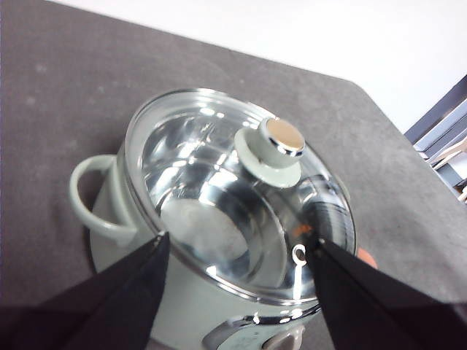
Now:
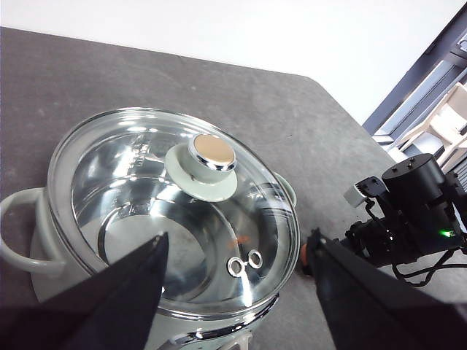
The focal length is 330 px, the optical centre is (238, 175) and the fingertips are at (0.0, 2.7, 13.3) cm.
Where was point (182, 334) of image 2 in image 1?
[240, 316]
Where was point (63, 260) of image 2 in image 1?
[134, 227]
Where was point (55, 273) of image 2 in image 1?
[125, 239]
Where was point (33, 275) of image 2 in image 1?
[95, 244]
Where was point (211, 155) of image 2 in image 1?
[282, 138]
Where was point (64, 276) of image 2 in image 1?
[132, 244]
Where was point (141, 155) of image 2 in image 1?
[204, 139]
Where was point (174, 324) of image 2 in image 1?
[233, 304]
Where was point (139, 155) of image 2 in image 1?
[201, 139]
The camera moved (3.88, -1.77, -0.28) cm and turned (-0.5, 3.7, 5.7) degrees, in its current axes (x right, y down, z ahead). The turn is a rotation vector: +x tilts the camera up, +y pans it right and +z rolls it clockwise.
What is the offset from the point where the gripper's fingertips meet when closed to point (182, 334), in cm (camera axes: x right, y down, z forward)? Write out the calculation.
Same point in image 1: (240, 316)
Lens distortion: small
Corrected for the turn = (240, 316) rotated by (0.5, -3.7, -5.7) degrees = (233, 313)
Shift in x = 233 - 182 = 51 px
Pixels from centre = 233 - 238 = -5 px
Depth = (focal length * move right - pixels from centre * move ahead) / shift = (330 * 3.88 - (-5) * (-0.28)) / 51 = (1280.4 - 1.4) / 51 = 1279 / 51 = 25.1 cm
Right of the camera = (x - centre x) * depth / focal length = (182 - 238) * 25.1 / 330 = -4.3 cm
Down from the camera = (y - centre y) * depth / focal length = (334 - 175) * 25.1 / 330 = 12.1 cm
From the fingertips = (right, down, depth) - fingertips = (-4.3, 12.1, 25.1) - (0.0, 2.7, 13.3) = (-4.3, 9.4, 11.8) cm
If I closed now, would that point be between the fingertips? no
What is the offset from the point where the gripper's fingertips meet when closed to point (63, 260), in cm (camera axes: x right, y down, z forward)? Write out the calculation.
Same point in image 1: (134, 227)
Lens distortion: small
Corrected for the turn = (134, 227) rotated by (0.5, -3.7, -5.7) degrees = (116, 237)
Shift in x = 116 - 63 = 53 px
Pixels from centre = 116 - 238 = -122 px
Depth = (focal length * move right - pixels from centre * move ahead) / shift = (330 * 3.88 - (-122) * (-0.28)) / 53 = (1280.4 - 34.16) / 53 = 1246.24 / 53 = 23.5 cm
Right of the camera = (x - centre x) * depth / focal length = (63 - 238) * 23.5 / 330 = -12.5 cm
Down from the camera = (y - centre y) * depth / focal length = (260 - 175) * 23.5 / 330 = 6.1 cm
From the fingertips = (right, down, depth) - fingertips = (-12.5, 6.1, 23.5) - (0.0, 2.7, 13.3) = (-12.5, 3.4, 10.2) cm
If I closed now, would that point be between the fingertips? no
